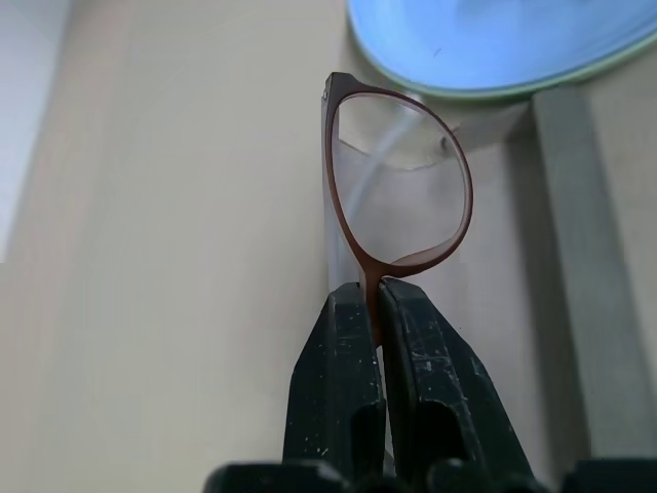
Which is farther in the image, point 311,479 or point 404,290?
point 404,290

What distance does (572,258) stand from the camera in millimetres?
133

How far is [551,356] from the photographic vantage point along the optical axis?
0.146m

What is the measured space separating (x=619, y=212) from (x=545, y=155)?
0.105 ft

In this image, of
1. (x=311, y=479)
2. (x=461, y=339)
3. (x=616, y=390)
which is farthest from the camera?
(x=616, y=390)

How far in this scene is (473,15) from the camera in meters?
0.193

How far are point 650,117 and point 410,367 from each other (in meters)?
0.141

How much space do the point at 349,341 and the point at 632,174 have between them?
131 mm

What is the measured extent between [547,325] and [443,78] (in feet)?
0.385

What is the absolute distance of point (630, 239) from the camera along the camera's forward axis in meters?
0.137

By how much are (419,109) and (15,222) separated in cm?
46.5

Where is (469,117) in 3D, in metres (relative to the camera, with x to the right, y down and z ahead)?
(0.064, -0.059, 0.181)

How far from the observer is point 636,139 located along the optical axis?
0.466ft

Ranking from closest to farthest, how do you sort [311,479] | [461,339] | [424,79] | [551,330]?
[311,479] → [461,339] → [551,330] → [424,79]

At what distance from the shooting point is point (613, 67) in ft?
0.494

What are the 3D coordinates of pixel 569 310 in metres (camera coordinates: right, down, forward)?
(0.080, 0.021, 0.134)

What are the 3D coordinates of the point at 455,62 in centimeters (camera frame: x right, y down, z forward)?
(6.0, -8.8, 18.9)

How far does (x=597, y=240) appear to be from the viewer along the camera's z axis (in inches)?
5.20

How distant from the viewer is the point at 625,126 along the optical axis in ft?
0.474

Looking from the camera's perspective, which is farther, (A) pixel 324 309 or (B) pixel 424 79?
(B) pixel 424 79

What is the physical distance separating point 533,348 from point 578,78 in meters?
0.105

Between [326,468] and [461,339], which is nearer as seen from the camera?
[326,468]

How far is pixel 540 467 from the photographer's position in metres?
0.142
